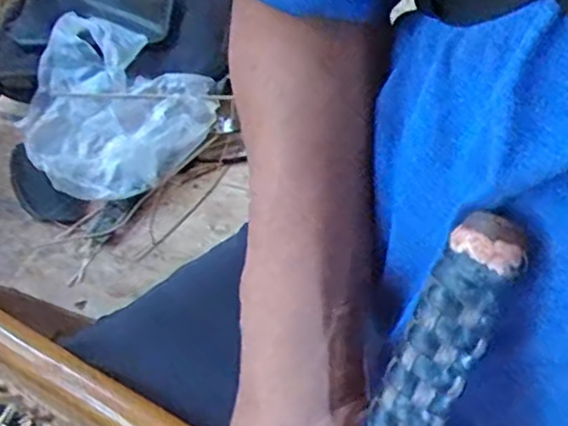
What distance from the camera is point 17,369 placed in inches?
15.15

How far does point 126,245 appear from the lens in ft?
1.81

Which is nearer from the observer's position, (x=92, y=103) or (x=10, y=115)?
(x=92, y=103)

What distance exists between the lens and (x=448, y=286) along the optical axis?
215 millimetres

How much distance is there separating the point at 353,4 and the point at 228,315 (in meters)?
0.22

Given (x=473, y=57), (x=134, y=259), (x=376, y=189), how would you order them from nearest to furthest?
(x=473, y=57), (x=376, y=189), (x=134, y=259)

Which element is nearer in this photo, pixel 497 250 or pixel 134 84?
pixel 497 250

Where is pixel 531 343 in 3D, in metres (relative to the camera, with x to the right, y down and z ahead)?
(0.093, 0.049, 0.229)

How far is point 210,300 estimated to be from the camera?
0.42 m

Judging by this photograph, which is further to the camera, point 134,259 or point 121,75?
point 121,75

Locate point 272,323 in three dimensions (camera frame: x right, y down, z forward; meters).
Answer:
(-0.004, 0.043, 0.237)

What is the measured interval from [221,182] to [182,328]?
21.0 centimetres

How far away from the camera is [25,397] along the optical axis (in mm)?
373

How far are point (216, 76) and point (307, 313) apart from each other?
44.0 centimetres

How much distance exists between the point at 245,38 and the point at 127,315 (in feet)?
0.72

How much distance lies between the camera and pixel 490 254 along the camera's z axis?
8.29 inches

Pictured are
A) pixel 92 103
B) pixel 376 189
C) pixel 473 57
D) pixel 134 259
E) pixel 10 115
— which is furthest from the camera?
pixel 10 115

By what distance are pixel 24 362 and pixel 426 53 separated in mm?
302

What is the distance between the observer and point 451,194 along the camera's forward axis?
0.778ft

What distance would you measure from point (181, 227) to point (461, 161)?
36.8 cm

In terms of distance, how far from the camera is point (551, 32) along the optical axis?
0.20m

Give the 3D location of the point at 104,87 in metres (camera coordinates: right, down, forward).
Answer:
(-0.176, -0.123, 0.609)

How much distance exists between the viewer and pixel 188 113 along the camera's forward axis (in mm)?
595
